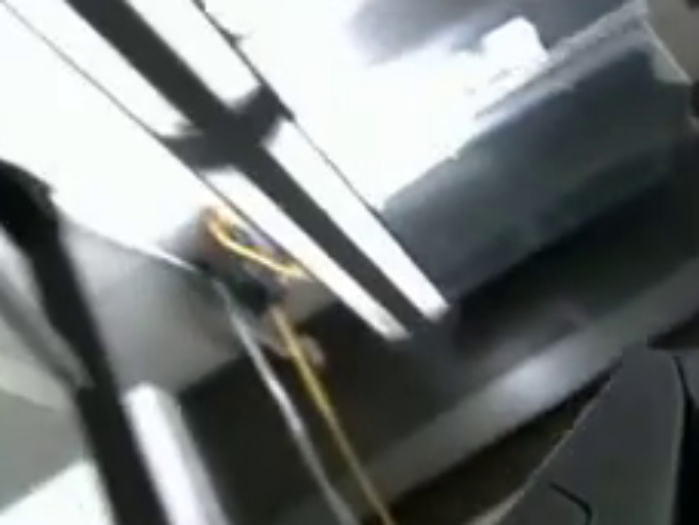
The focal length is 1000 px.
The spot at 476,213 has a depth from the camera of 140.7 inches.
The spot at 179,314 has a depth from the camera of 151.5 inches.
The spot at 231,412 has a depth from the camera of 164.3 inches.
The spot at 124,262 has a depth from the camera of 136.0 inches.
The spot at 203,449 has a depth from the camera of 163.5 inches.
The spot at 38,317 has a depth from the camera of 39.0 inches.
